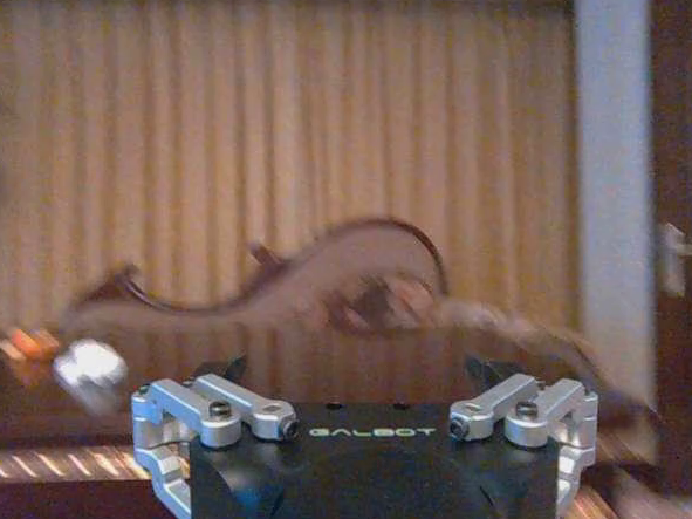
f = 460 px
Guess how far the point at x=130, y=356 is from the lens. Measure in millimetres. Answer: It's about 596 millimetres away.
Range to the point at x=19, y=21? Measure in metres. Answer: Its depth is about 2.355 metres.
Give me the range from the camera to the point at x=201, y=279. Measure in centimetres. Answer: I'd estimate 244.0 centimetres.
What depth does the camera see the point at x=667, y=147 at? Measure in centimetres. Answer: Somewhere near 167.3 centimetres.
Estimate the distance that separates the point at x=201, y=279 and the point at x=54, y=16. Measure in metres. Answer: About 1.601 metres.
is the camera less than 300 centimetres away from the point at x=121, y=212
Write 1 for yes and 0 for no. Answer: 1
